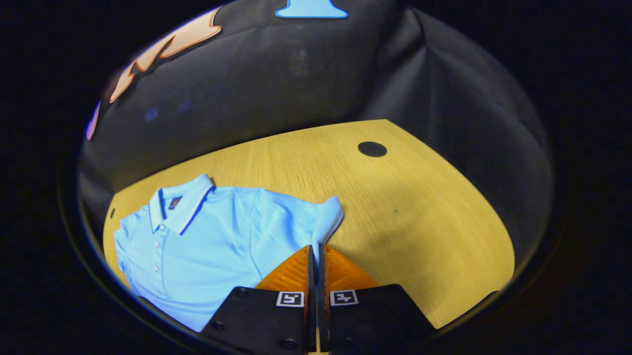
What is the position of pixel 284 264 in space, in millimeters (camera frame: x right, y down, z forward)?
(-25, 73, 105)

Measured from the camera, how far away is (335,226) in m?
0.165

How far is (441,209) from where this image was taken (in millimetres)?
171

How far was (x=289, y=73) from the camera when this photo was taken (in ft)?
0.812

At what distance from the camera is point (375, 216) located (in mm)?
176

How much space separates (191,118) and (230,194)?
22.3 centimetres

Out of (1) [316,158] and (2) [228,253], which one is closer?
(2) [228,253]

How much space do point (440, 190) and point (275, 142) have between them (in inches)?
12.59

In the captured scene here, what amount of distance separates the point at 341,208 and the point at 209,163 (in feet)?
0.908

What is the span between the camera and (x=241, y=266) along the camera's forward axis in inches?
5.23

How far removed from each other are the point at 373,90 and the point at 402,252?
16.95 inches

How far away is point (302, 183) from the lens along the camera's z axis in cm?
22.0

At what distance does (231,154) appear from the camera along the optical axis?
0.939ft

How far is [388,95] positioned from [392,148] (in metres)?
0.245

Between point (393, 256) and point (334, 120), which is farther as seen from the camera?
point (334, 120)

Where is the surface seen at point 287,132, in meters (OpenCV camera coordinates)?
(-0.067, -0.131, 0.353)

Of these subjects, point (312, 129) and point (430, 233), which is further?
point (312, 129)

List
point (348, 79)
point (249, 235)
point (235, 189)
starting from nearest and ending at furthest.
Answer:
point (249, 235)
point (235, 189)
point (348, 79)

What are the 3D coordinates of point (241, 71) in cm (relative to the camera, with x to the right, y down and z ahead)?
(-14.5, -24.1, 20.6)

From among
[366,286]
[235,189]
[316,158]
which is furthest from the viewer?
[316,158]

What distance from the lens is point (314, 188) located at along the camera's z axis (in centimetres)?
21.2

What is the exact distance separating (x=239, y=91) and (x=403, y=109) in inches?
18.95

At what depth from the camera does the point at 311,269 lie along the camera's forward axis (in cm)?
9.9
